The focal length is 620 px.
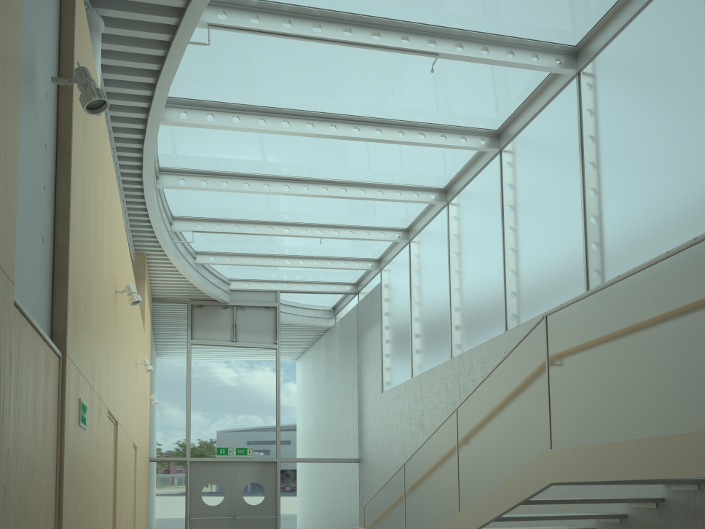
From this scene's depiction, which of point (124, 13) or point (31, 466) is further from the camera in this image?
point (124, 13)

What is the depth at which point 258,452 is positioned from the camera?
44.0 feet

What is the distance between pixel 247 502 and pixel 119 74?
30.6 ft

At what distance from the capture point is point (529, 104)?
8573 millimetres

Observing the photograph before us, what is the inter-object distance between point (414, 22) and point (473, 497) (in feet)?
15.5

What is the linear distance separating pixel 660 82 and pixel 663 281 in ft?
11.1

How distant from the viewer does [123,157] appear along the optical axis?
27.0 feet

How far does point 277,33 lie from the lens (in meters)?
6.71

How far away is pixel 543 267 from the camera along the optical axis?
303 inches

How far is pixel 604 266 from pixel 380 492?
383cm

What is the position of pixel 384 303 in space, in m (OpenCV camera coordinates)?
(0.68, 0.82, 13.36)

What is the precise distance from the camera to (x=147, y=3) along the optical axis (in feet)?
19.6

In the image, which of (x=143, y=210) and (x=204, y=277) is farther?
(x=204, y=277)

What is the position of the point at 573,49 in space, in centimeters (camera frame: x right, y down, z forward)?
(241, -223, 765)

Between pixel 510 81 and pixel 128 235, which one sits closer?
pixel 510 81

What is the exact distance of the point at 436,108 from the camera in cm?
857

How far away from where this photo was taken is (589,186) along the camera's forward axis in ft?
23.3

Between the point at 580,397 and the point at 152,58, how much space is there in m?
4.98

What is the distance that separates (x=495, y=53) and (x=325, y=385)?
877 centimetres

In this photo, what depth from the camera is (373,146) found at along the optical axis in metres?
9.34

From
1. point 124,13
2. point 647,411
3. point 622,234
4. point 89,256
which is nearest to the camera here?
point 647,411

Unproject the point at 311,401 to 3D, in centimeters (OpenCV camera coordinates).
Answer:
(-96, 309, 1414)

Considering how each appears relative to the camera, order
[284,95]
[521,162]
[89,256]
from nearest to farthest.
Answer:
[89,256] < [284,95] < [521,162]
